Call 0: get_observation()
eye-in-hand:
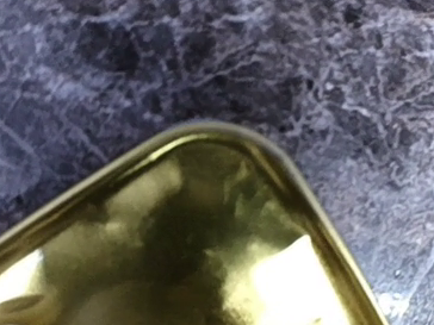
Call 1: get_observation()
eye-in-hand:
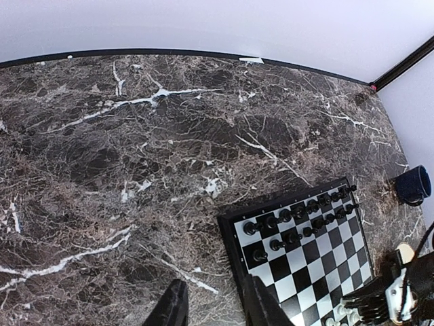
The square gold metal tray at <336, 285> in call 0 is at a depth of 3.4 inches.
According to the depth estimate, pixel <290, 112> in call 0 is 3.0 inches from the camera.
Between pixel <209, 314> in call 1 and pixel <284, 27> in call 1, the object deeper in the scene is pixel <284, 27> in call 1.
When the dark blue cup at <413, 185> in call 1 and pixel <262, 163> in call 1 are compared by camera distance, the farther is the dark blue cup at <413, 185> in call 1.
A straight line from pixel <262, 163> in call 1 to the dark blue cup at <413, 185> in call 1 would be 17.9 inches long.
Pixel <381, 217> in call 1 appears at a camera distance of 17.0 inches.
